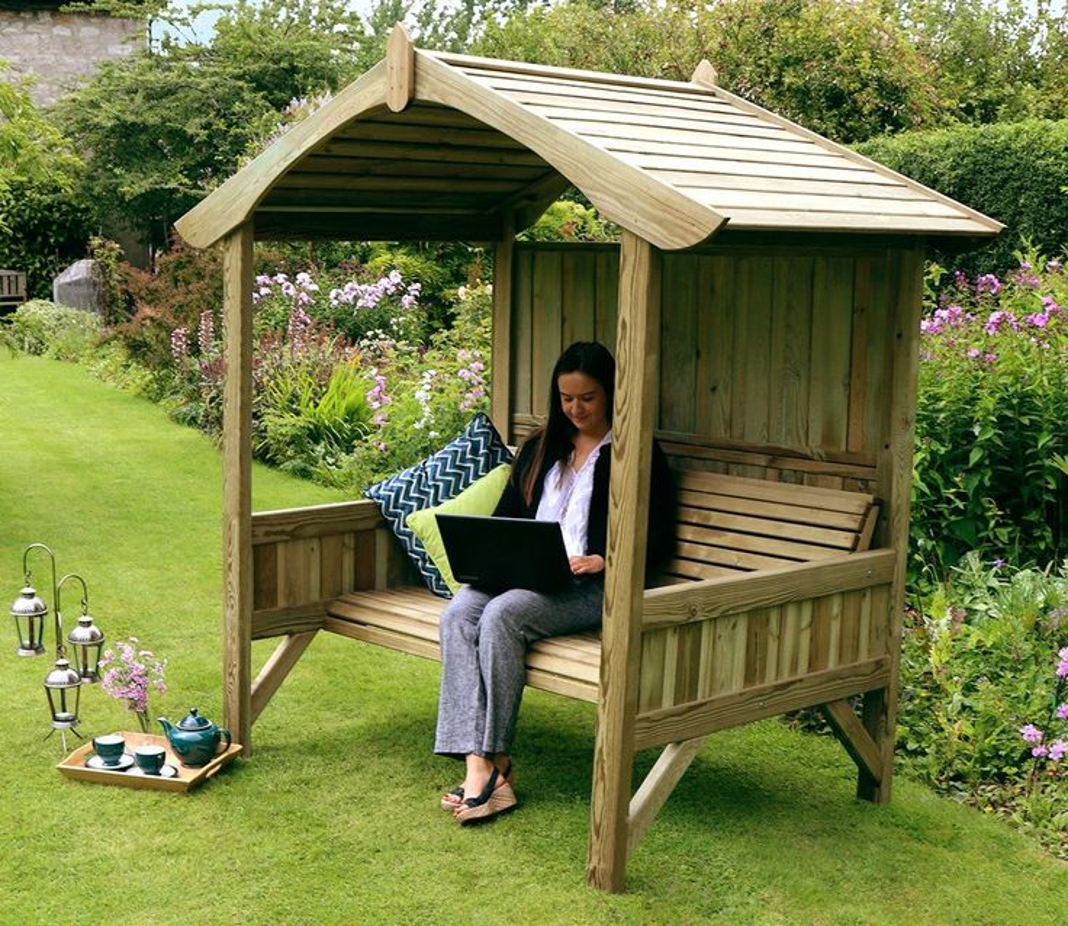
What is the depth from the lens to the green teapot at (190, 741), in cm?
474.2
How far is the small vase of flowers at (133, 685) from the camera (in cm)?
495.7
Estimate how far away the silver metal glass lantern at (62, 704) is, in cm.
484.4
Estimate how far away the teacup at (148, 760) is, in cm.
466.4
